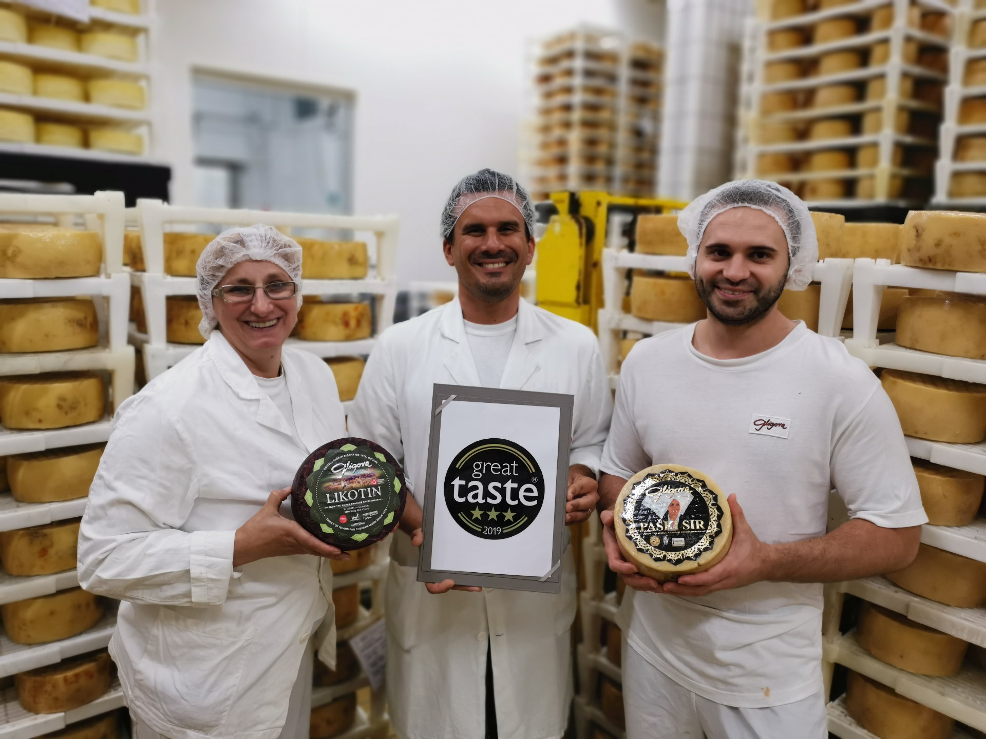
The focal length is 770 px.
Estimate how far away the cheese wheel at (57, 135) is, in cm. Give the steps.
Opposite edges: (36, 131), (85, 136)
True span ≈ 16.9 cm
Span in the image = √((85 - 36)² + (136 - 131)²) = 49 px
Distance from the camera = focal length · true span / span in the image = 770 · 16.9 / 49 = 265.6 cm
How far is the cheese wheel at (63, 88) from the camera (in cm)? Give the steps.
Opposite edges: (34, 83), (85, 90)
True span ≈ 17.8 cm
Span in the image = √((85 - 34)² + (90 - 83)²) = 51 px
Distance from the camera = focal length · true span / span in the image = 770 · 17.8 / 51 = 268.7 cm
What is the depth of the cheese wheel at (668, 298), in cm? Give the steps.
Opposite edges: (630, 305), (705, 307)
True span ≈ 16.2 cm
Span in the image = √((705 - 630)² + (307 - 305)²) = 75 px
Distance from the camera = focal length · true span / span in the image = 770 · 16.2 / 75 = 166.3 cm
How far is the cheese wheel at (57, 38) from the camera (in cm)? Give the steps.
Opposite edges: (29, 31), (79, 40)
True span ≈ 17.2 cm
Span in the image = √((79 - 29)² + (40 - 31)²) = 51 px
Distance from the camera = focal length · true span / span in the image = 770 · 17.2 / 51 = 259.7 cm
